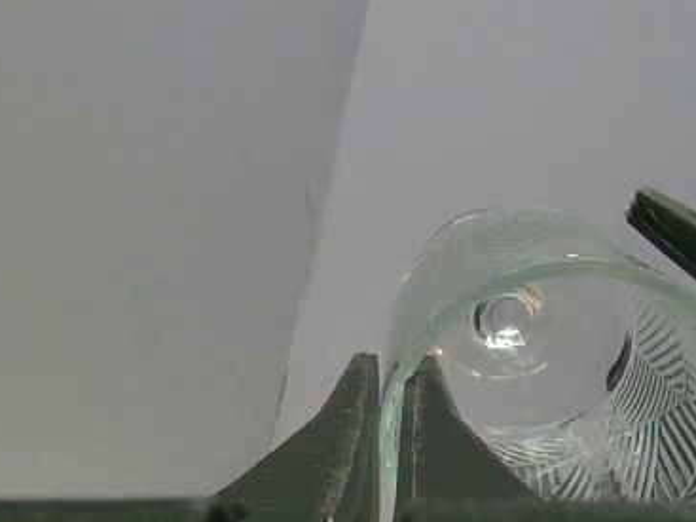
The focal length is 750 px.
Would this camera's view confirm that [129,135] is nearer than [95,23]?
No

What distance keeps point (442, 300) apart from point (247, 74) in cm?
59.5

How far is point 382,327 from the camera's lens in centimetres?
78.4

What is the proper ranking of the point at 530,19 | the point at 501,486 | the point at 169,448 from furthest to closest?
the point at 169,448, the point at 530,19, the point at 501,486

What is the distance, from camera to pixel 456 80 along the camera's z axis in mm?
690

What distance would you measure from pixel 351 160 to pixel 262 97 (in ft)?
0.398

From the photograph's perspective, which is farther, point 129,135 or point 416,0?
point 416,0

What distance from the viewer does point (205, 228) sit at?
0.734 meters

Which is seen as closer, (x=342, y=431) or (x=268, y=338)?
(x=342, y=431)

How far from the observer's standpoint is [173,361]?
30.31 inches

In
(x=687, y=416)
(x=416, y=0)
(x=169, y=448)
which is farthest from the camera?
(x=169, y=448)

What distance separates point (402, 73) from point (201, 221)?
24.2cm

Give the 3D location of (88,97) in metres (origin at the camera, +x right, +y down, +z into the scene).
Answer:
(-0.199, -0.126, 0.602)

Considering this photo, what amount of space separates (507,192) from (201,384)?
1.262 feet

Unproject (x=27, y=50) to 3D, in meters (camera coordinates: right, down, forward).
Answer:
(-0.226, -0.149, 0.558)

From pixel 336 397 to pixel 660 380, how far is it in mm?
85

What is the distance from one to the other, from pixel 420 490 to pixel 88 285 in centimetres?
62.9

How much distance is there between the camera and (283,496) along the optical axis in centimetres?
8.1

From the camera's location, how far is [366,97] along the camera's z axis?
0.769m

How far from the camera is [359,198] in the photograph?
2.595 ft

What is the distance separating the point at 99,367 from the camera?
0.708m

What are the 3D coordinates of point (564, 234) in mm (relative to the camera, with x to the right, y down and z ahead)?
(45, -6, 151)

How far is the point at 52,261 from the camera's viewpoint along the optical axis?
2.075 ft
